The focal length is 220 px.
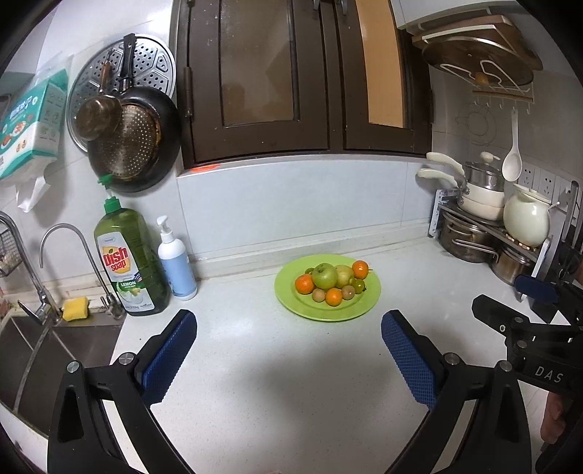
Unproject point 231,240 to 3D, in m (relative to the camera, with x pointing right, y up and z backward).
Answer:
(-0.135, 0.019, -0.518)

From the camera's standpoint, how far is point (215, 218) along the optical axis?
0.48 meters

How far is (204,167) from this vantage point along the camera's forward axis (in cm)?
46.4

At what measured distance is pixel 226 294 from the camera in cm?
46.9

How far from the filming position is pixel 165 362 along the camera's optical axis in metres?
0.07

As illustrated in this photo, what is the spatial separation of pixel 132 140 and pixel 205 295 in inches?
14.38

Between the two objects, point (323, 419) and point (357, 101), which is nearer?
point (323, 419)

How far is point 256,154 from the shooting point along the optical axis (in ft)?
1.66

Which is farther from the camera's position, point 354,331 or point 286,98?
point 286,98

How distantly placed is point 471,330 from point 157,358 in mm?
491

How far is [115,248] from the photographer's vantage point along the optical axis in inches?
12.59

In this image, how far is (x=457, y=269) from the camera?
48.9cm

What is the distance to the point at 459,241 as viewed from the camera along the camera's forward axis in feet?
1.59

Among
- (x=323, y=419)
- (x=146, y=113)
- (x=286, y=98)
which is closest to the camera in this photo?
(x=323, y=419)

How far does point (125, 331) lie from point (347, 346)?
44.1 cm

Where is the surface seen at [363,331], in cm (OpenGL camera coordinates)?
(13.0, -14.7, -36.0)

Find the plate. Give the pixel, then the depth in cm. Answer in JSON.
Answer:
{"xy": [359, 310], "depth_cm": 38.5}

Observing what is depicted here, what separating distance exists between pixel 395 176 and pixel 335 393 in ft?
1.79
